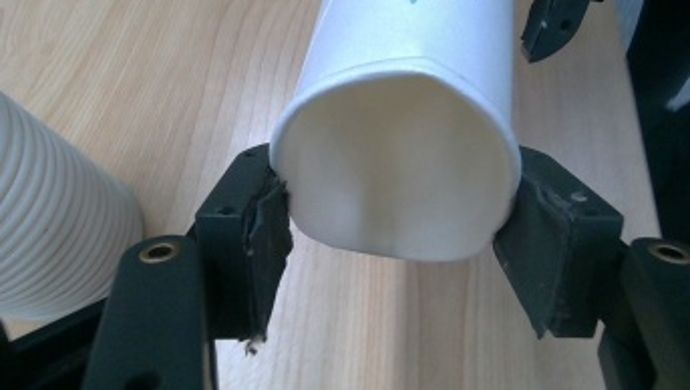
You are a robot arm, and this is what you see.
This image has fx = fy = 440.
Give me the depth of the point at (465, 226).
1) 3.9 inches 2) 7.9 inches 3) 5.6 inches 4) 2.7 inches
1)
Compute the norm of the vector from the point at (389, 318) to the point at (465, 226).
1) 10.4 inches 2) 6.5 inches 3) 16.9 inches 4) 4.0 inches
4)
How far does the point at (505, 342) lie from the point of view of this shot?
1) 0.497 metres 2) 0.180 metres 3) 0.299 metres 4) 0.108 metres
2)
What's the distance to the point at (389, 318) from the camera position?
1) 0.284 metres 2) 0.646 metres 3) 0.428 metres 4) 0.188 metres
4)
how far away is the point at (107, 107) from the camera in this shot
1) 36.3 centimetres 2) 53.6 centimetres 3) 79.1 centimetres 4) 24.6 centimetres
4)
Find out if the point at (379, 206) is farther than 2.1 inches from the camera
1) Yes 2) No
1)
